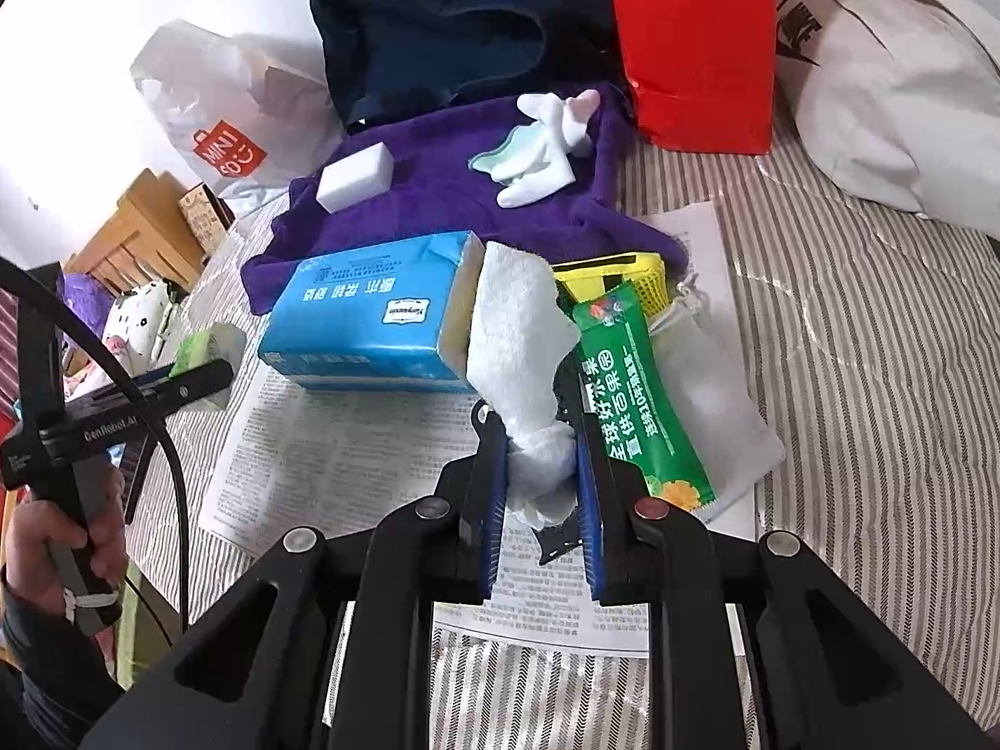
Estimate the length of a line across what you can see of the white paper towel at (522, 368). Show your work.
True size ≈ 7.5 cm
Edge pixels: (519, 514), (526, 253)
Apparent size = sqrt((526 - 519)^2 + (514 - 253)^2) = 261 px
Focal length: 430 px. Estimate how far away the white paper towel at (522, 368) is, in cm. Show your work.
Depth = focal length * true size / apparent size = 430 * 7.5 / 261 = 12.4 cm
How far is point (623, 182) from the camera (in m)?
0.33
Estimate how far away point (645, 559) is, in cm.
6.8
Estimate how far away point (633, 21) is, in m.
0.25
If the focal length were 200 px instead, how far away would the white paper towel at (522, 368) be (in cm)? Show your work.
Depth = focal length * true size / apparent size = 200 * 7.5 / 261 = 5.7 cm
